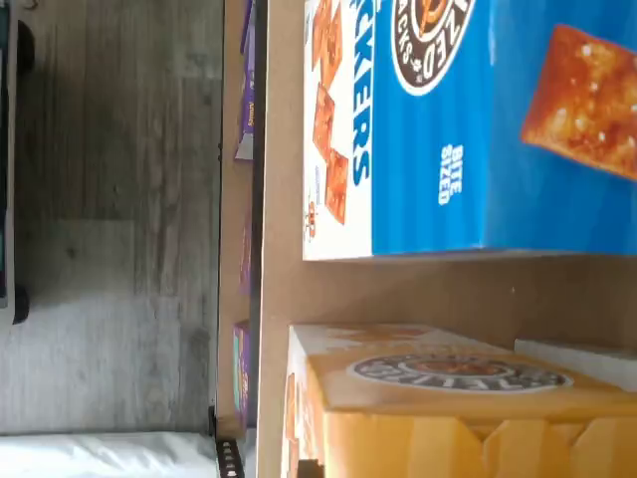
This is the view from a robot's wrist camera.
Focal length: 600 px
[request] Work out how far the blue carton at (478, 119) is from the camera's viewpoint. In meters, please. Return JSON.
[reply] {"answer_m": 0.13}
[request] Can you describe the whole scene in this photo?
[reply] Boxes of snacks sit in a brown shelf or compartment, with a blue and white cracker box in the upper right and an orange-yellow one in the lower right. On the left is a grey wood-look floor, with some purple packaging visible beyond the edge of the shelf. A white object lies along the bottom left.
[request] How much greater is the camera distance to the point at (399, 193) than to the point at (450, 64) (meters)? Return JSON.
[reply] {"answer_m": 0.03}
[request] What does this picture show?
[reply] It shows a close, sideways view of snack boxes on a brown shelf, with a grey wood-look floor to the left.
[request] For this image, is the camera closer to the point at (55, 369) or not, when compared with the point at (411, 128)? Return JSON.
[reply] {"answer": false}
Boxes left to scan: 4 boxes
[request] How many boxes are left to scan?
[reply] There are 4 boxes left to scan.
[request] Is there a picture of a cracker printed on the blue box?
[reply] Yes, the blue box has a cracker printed on it.
